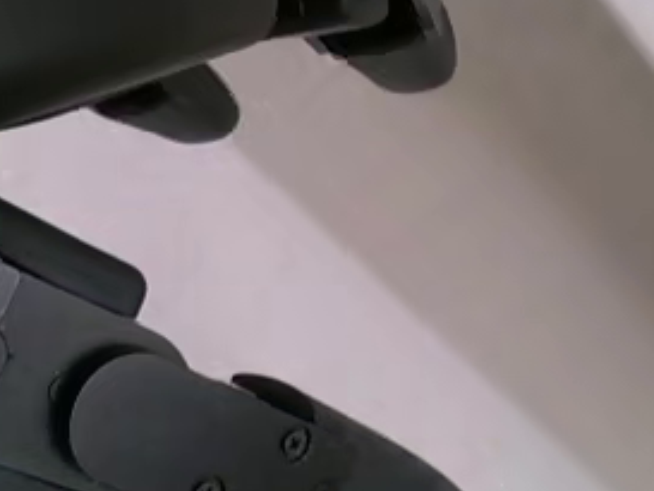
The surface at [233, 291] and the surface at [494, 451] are 26.9 cm apart.
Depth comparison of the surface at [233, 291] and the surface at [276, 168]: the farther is the surface at [276, 168].
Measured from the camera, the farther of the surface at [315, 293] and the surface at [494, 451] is the surface at [494, 451].
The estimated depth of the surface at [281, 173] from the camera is 61.8 cm.
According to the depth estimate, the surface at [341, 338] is 59.1 cm from the camera.
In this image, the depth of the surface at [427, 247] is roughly 66.8 cm.
